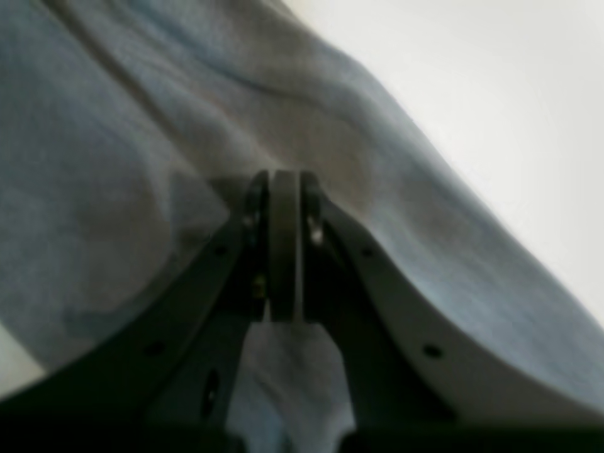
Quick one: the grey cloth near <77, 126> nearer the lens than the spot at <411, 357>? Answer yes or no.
no
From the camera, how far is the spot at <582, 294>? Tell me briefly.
It's about 15.5 cm away.
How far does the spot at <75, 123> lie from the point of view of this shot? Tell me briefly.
The depth is 15.2 cm.
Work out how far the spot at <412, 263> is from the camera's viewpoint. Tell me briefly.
15.2 cm.
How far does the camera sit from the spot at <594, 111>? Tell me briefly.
About 14.8 cm.
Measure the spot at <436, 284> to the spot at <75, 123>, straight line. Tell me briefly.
The distance is about 17.7 cm.
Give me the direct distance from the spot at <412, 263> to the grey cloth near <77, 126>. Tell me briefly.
Roughly 16.1 cm.
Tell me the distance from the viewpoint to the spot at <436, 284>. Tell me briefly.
Approximately 15.3 cm.
